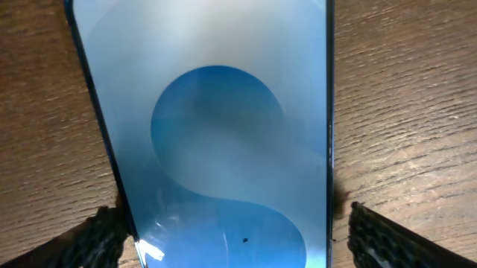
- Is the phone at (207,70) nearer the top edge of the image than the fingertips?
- yes
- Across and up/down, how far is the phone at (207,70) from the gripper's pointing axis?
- left 0.3 in / up 2.2 in
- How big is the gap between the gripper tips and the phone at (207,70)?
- 2.3 in
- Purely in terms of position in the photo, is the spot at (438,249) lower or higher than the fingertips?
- lower
